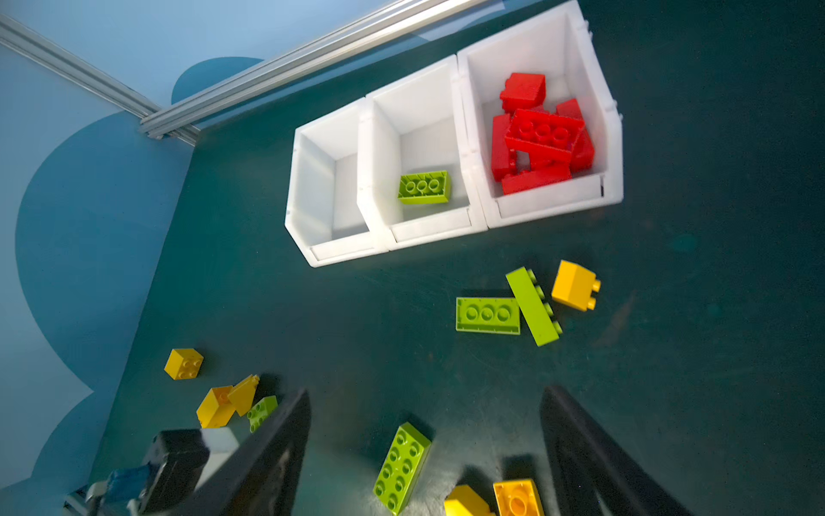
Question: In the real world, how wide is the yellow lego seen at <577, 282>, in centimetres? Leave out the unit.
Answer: 3.7

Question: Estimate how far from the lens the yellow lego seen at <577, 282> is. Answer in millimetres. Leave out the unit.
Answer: 257

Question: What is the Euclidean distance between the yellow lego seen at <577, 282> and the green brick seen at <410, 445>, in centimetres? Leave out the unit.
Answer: 21.5

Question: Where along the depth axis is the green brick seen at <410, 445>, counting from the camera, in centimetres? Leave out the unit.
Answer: 28.6

